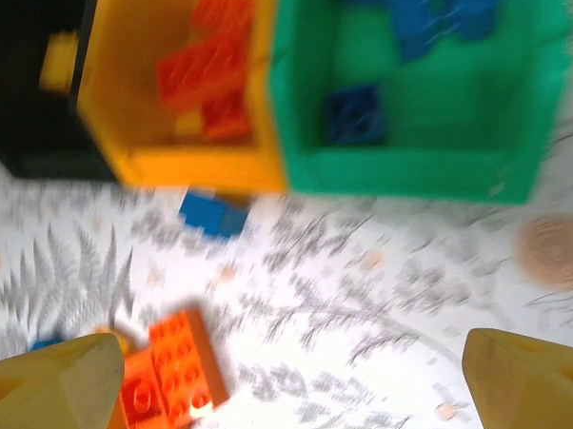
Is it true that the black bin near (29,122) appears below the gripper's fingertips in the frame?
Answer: no
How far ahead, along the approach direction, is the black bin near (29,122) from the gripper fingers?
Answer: roughly 0.234 m
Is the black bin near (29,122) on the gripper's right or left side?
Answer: left
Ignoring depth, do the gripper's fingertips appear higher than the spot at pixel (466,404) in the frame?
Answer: yes
